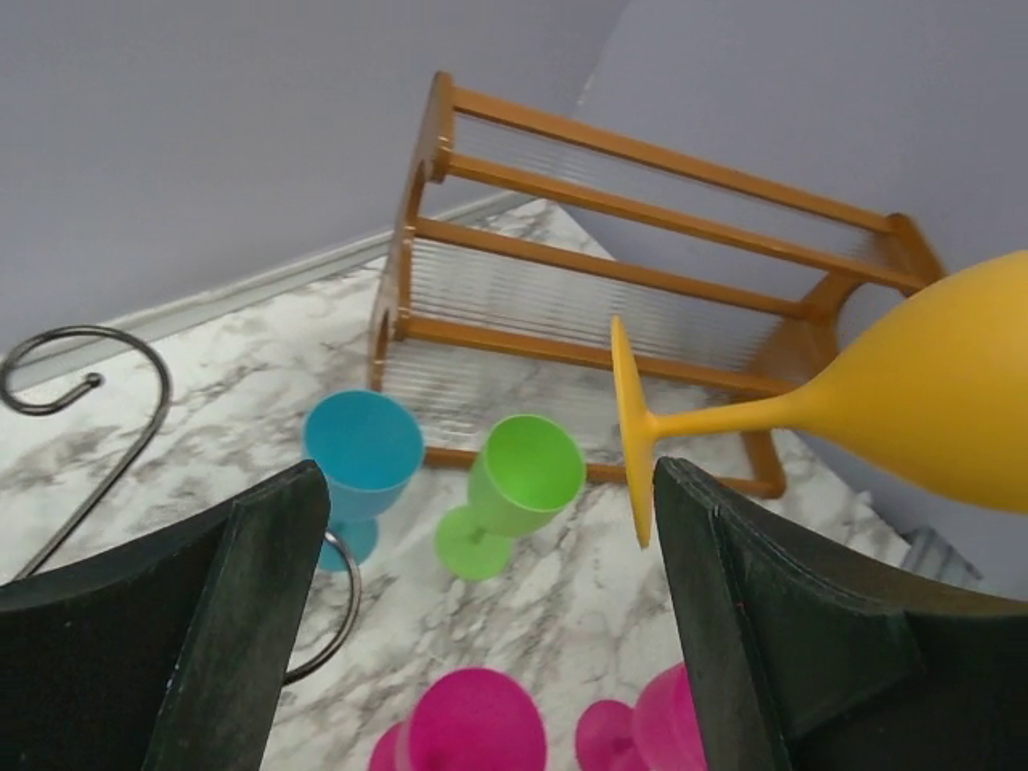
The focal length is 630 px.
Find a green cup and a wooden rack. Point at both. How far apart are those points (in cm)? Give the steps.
Green cup: at (526, 477), depth: about 54.6 cm
Wooden rack: at (797, 349), depth: about 72.6 cm
Offset in the image plane: about 33.9 cm
Depth offset = 72.6 - 54.6 = 18.0 cm
Distance = sqrt(offset in the image plane^2 + depth offset^2) = sqrt(33.9^2 + 18.0^2) = 38.4 cm
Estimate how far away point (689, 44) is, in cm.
78.0
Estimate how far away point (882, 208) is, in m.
0.714
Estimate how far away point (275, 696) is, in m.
0.115
